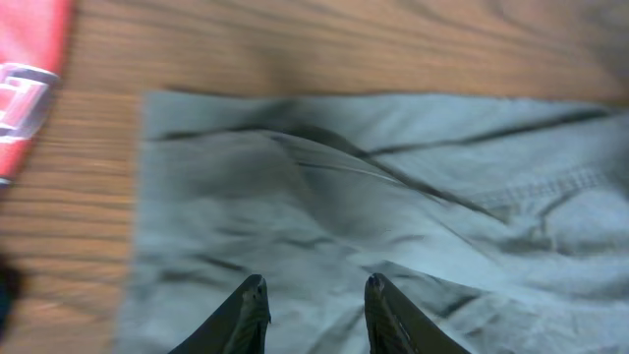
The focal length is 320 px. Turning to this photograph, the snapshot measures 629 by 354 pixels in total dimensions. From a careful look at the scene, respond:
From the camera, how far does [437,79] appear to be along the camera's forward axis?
10.12 inches

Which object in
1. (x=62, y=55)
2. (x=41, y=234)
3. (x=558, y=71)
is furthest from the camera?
(x=558, y=71)

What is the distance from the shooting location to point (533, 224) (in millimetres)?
241

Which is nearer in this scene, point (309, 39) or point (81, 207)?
point (81, 207)

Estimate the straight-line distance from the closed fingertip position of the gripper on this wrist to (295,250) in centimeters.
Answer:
11.5

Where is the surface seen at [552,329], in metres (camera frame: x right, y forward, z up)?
(0.168, 0.224, -0.108)

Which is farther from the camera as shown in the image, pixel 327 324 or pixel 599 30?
pixel 599 30

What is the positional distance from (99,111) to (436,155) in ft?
0.78

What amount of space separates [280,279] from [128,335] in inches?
3.63

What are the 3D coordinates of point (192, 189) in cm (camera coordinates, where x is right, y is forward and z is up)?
(-8.1, 20.7, -0.7)

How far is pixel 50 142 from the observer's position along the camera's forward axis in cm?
19.9

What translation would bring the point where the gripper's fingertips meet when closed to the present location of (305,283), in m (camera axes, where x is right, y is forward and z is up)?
(-0.007, 0.110, -0.034)

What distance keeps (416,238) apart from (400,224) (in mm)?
15

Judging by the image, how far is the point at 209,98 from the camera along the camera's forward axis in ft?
0.73

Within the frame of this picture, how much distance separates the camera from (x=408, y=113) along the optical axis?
0.806ft

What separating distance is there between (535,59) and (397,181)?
0.582ft

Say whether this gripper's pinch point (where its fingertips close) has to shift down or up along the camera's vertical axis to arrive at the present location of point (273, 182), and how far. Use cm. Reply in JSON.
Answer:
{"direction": "up", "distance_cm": 3.1}

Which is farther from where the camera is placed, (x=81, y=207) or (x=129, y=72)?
(x=129, y=72)

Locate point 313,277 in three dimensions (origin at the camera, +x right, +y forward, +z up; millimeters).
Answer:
(-2, 207, -65)

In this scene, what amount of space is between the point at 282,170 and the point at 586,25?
31.9 centimetres

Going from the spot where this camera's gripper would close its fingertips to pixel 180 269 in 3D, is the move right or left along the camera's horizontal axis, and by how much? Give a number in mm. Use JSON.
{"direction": "left", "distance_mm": 83}

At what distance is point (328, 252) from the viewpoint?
8.35 inches

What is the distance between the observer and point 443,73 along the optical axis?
10.22 inches

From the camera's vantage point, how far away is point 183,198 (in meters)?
0.20

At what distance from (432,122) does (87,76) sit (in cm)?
24.8

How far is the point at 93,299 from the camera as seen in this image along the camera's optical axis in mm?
184

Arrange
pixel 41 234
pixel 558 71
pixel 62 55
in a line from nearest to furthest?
pixel 41 234 < pixel 62 55 < pixel 558 71
